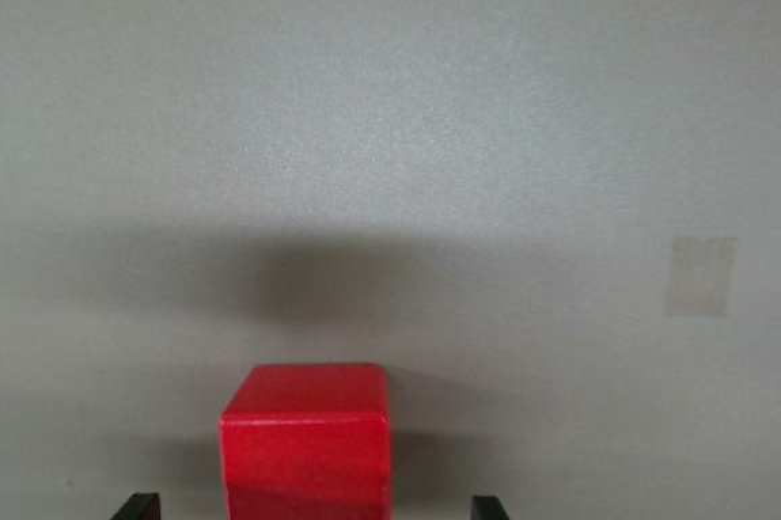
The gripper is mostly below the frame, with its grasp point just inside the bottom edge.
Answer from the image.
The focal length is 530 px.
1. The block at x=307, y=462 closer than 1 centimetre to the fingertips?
no
